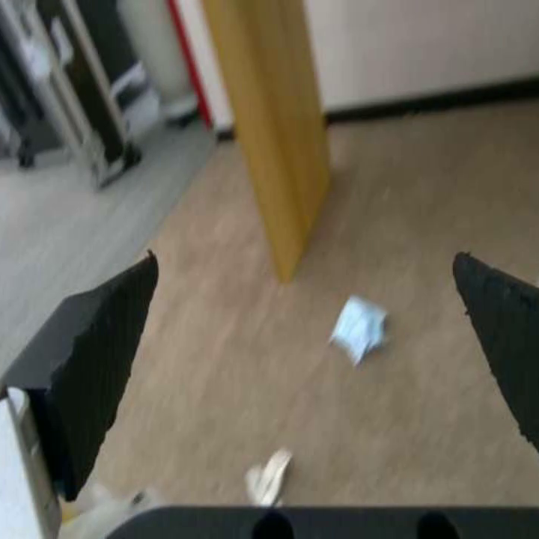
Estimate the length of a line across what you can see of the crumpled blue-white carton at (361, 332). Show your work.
Actual span ≈ 9.4 cm
Edge pixels: (337, 320), (381, 342)
Span in pixels = √((381 − 337)² + (342 − 320)²) = 49 px
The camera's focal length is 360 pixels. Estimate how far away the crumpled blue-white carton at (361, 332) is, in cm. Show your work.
Distance = focal length × actual span / span in pixels = 360 × 9.4 / 49 = 69.1 cm
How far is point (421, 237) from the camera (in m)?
0.82
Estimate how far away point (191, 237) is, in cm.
113.2
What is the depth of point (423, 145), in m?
1.04
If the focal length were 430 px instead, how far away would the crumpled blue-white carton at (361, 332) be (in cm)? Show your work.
Distance = focal length × actual span / span in pixels = 430 × 9.4 / 49 = 82.5 cm
